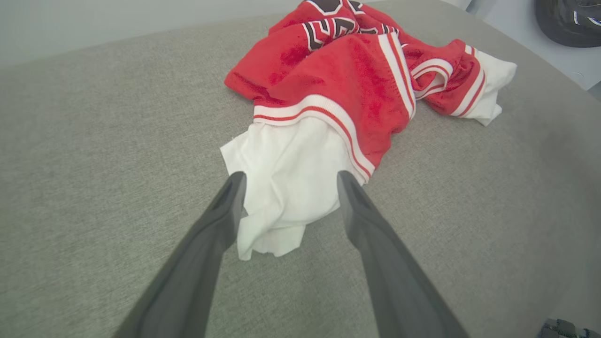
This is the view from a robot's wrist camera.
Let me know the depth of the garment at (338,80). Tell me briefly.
0.172 metres, roughly.
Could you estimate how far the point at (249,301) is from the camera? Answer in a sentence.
It's roughly 0.142 metres from the lens.
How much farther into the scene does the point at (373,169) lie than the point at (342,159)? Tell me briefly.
Approximately 0.034 metres.
